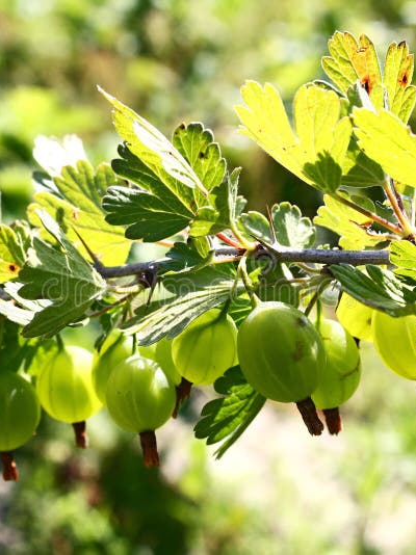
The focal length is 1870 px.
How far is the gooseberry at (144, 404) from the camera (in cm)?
39.4
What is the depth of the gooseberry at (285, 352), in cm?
37.3
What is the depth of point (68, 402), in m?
0.420
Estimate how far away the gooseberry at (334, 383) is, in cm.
40.3
